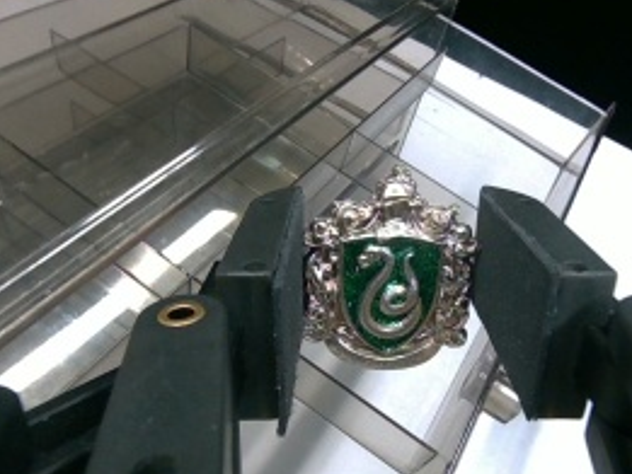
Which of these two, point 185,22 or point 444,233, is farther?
point 185,22

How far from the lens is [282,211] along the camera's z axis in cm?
9.9

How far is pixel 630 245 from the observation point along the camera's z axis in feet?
0.931

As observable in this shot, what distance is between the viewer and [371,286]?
9.1 centimetres

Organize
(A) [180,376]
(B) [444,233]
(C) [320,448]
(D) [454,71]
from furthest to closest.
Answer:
(D) [454,71]
(C) [320,448]
(B) [444,233]
(A) [180,376]

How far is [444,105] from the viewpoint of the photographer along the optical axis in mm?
219

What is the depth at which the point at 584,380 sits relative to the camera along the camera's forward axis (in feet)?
0.251

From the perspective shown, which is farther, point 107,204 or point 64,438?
point 107,204

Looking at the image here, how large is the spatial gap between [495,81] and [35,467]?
7.58 inches

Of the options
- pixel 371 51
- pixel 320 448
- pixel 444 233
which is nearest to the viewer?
pixel 444 233

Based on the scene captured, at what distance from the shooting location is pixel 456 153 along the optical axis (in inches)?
8.90

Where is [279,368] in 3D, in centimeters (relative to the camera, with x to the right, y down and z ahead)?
(-0.6, 2.1, 8.2)

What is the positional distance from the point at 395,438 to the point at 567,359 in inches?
1.71

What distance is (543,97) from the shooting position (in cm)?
19.3

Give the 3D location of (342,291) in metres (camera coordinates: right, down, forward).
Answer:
(0.005, 0.010, 0.093)

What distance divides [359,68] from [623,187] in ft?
0.794

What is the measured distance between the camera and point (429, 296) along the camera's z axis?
0.308 ft

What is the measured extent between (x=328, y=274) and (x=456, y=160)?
0.500 ft

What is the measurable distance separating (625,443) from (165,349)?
0.210ft

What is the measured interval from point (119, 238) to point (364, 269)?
1.92 inches

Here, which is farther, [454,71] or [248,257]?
[454,71]

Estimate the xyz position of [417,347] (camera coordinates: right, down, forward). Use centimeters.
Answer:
(1.9, 2.0, 9.6)

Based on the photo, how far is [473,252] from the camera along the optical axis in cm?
9.8
